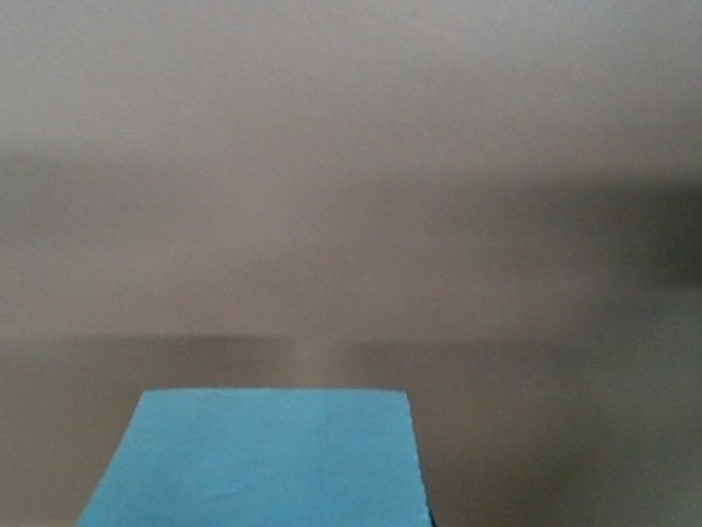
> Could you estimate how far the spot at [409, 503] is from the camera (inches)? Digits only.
4.6
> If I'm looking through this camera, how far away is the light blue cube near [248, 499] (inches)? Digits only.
4.6
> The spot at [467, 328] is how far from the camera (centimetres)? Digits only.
22.9
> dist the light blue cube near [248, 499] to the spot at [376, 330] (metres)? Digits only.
0.115
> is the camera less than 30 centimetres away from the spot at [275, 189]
Yes
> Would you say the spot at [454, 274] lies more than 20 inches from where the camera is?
No
